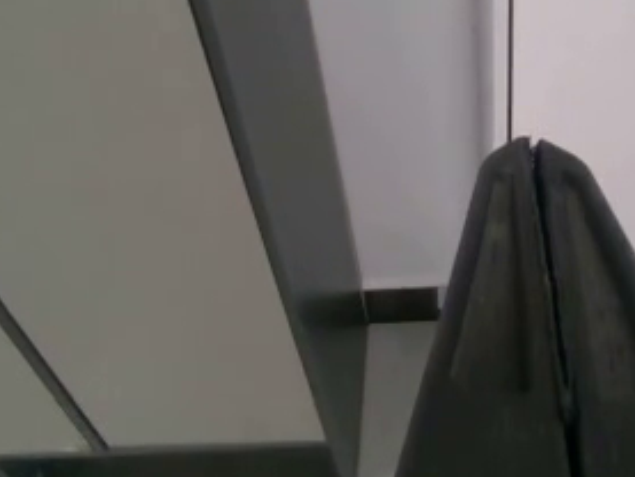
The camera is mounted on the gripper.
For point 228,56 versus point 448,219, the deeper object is point 448,219.
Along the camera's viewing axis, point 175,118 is four hundred ninety-four millimetres out.
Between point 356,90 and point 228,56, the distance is three hundred thirty-five millimetres.
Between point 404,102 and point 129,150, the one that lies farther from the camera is point 404,102.
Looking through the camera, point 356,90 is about seven hundred eighty-two millimetres away.
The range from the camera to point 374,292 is one thousand eight millimetres.
